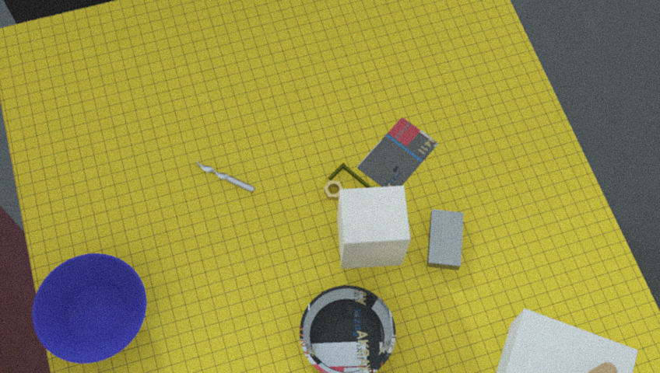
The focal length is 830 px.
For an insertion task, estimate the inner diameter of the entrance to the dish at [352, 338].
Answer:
92 millimeters.
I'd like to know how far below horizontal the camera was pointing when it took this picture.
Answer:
67 degrees.
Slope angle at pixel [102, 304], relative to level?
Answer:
0 degrees.
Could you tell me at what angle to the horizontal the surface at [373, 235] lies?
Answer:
0 degrees.
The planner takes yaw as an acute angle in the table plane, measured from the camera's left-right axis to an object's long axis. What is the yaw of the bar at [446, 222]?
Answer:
84 degrees.
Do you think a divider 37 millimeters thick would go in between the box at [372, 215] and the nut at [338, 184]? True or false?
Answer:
False.
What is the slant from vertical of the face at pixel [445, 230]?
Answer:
90 degrees.
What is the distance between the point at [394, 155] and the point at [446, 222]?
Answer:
103 millimeters.
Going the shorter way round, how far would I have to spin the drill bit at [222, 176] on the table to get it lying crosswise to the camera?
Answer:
26 degrees.
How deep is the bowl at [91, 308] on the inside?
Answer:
29 millimeters.
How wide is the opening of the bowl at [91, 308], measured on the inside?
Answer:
109 millimeters.
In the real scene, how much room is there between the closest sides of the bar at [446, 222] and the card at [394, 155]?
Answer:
45 millimeters.
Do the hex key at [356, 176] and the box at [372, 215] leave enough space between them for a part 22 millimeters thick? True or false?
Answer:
False.
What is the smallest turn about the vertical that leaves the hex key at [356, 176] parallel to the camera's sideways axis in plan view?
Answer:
42 degrees.
